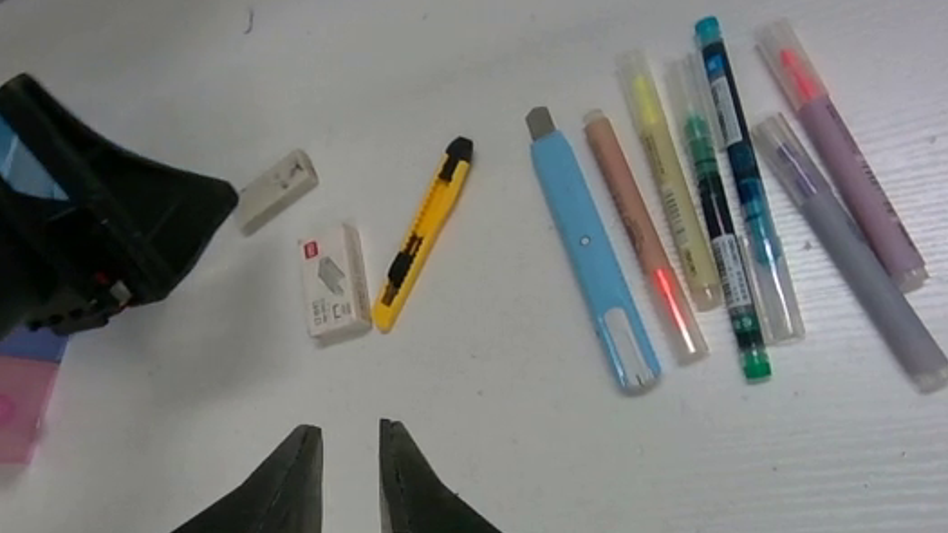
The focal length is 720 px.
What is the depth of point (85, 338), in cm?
47.8
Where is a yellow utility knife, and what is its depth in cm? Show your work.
Location: (446, 188)
Endpoints: (378, 327), (469, 139)
Size in the image = √((469 − 378)² + (327 − 139)²) = 209 px
Physical size ≈ 10.3 cm
Distance = focal length × physical size ÷ size in the image = 720 × 10.3 ÷ 209 = 35.5 cm
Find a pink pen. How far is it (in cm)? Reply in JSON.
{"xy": [864, 196], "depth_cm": 26.2}
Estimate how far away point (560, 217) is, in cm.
32.2
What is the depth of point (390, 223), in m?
0.373
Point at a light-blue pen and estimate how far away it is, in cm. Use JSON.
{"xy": [611, 304], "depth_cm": 30.2}
